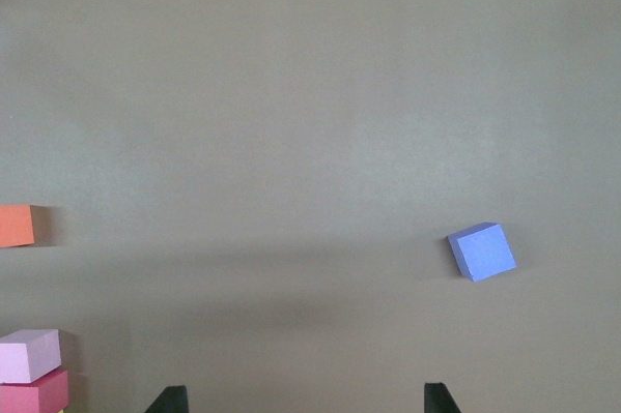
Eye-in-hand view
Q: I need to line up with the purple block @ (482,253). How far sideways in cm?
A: right 20.5 cm
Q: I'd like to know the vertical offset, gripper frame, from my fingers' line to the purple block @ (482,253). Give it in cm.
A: up 0.7 cm
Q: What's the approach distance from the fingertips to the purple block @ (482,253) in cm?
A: 35.4 cm
